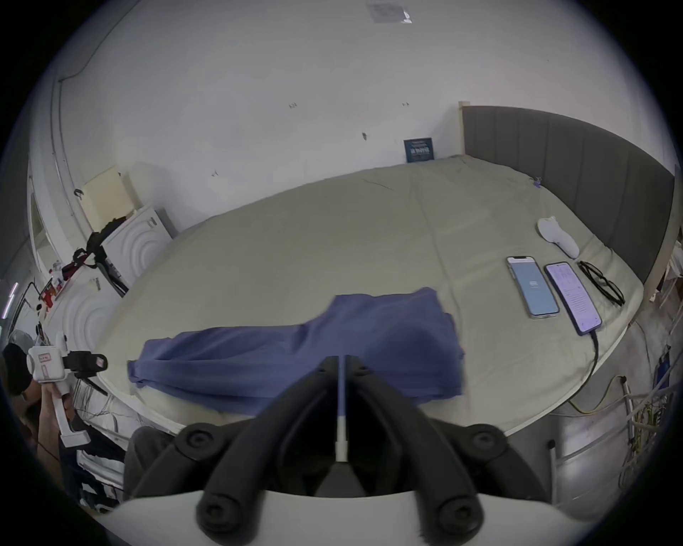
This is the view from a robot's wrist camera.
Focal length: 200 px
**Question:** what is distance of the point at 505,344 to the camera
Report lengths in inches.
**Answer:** Estimated at 8.3 inches.

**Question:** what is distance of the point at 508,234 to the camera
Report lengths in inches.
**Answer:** Estimated at 13.8 inches.

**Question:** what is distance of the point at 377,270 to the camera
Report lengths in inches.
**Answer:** Estimated at 15.1 inches.

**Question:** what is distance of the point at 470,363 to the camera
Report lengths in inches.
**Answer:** Estimated at 8.4 inches.

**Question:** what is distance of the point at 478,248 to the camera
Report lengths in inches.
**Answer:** Estimated at 13.8 inches.

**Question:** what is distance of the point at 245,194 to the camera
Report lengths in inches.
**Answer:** Estimated at 45.9 inches.

